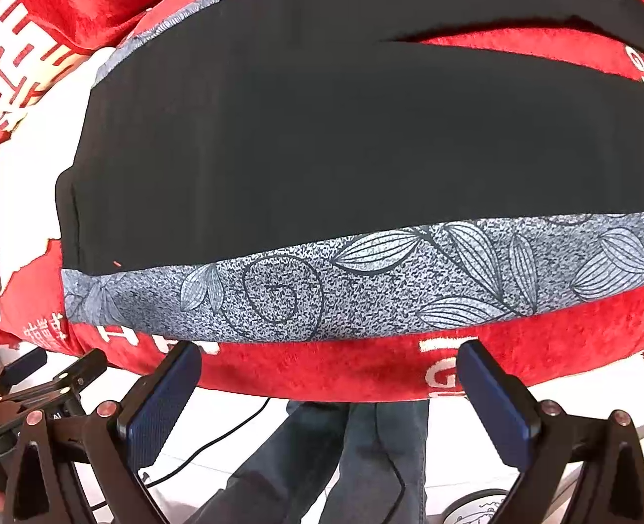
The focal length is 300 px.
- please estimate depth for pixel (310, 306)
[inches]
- About 7.8 in.
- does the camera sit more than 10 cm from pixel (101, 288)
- yes
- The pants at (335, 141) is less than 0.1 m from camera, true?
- no
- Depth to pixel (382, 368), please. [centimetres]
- Estimated at 21.2 cm.
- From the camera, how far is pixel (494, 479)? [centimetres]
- 67.7 cm.
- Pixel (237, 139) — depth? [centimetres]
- Depth: 20.3 cm.
